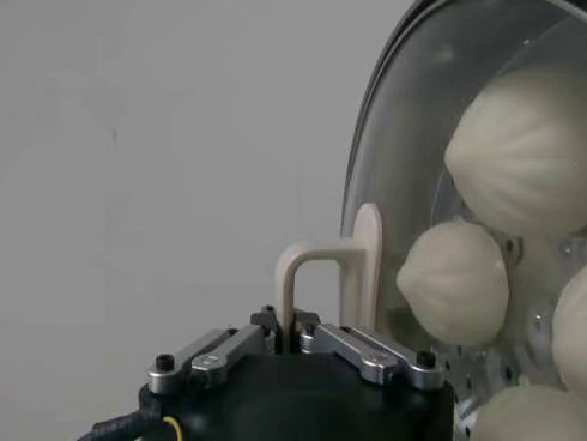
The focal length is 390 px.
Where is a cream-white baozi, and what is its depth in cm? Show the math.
Pixel: (452, 276)
Opposite edges: (428, 230), (489, 340)
Apparent size = √((489 - 428)² + (340 - 230)²) = 126 px
Actual size ≈ 7.4 cm
Depth = focal length × actual size / apparent size = 390 × 7.4 / 126 = 22.9 cm
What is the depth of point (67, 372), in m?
0.48
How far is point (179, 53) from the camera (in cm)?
47.1
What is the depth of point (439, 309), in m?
0.23
